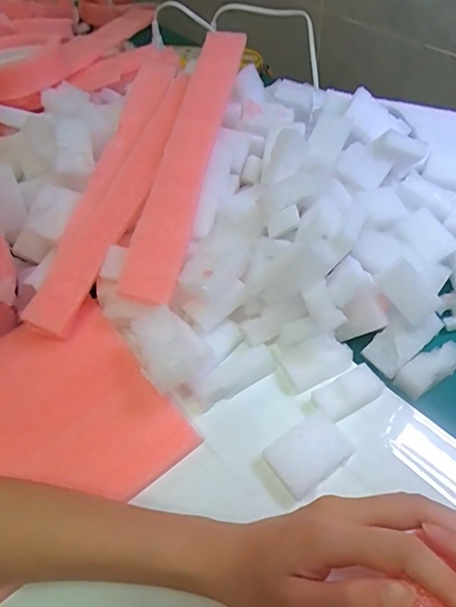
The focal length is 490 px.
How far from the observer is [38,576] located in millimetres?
267

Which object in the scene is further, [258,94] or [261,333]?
[258,94]

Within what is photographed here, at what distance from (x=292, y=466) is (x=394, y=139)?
29.0 centimetres

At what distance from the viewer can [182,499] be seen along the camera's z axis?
322 mm

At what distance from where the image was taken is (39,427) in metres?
0.340

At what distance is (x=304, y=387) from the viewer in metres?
0.362

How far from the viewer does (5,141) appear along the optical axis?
0.496 meters

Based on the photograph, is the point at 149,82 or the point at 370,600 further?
the point at 149,82

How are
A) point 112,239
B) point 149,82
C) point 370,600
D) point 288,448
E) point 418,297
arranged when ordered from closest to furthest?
1. point 370,600
2. point 288,448
3. point 418,297
4. point 112,239
5. point 149,82

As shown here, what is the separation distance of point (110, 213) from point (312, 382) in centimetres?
21.8

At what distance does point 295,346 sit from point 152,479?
0.141 m

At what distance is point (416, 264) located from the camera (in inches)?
14.73

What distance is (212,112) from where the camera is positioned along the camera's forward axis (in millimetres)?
449

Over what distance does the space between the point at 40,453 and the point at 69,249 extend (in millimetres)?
164

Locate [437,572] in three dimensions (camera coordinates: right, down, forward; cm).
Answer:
(8.5, 11.0, 19.8)

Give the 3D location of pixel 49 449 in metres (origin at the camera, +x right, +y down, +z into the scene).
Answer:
(-0.122, 0.100, 0.332)

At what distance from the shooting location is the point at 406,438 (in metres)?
0.334

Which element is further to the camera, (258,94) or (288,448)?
(258,94)

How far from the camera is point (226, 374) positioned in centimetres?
36.1

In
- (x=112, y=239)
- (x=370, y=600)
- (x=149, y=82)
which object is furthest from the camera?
(x=149, y=82)

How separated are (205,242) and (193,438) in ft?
0.501

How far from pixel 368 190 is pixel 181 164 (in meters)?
0.162

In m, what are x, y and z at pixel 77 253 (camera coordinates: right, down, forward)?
(-0.123, -0.041, 0.396)
